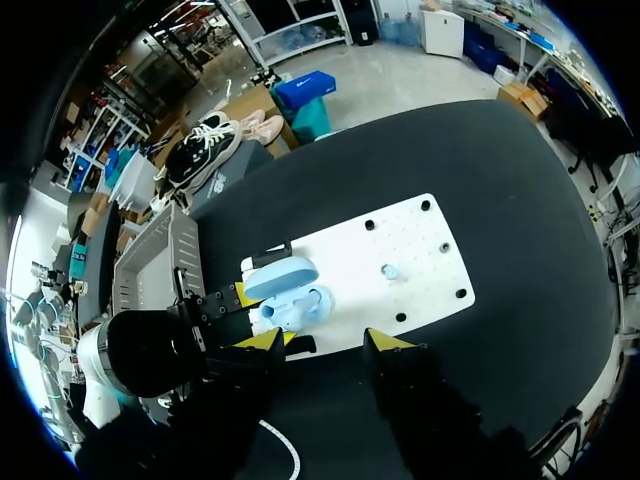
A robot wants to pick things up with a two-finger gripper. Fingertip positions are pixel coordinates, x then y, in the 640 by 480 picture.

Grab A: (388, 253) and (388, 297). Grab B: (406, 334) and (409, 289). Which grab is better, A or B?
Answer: A

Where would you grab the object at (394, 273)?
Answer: [[376, 275], [404, 274]]

